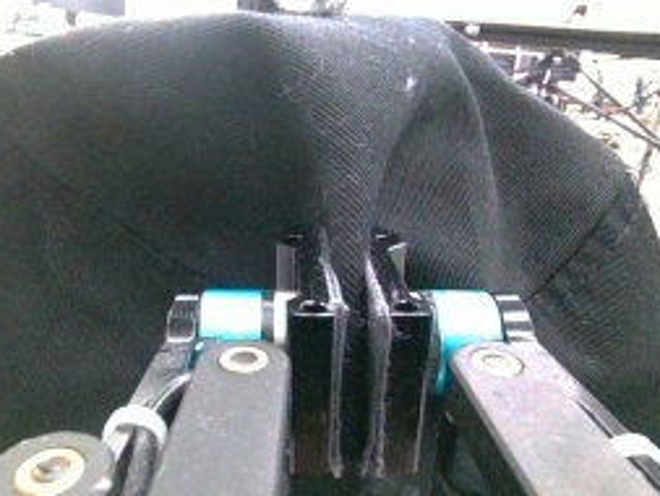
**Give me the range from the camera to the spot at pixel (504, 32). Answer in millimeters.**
About 1237 millimeters

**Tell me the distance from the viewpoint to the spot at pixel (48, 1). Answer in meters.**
About 3.048 meters

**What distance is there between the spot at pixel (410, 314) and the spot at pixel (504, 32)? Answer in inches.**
About 51.0 inches

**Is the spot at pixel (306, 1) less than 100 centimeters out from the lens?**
No

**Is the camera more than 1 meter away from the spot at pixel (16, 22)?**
Yes

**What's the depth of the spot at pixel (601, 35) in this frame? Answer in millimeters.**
About 1083 millimeters

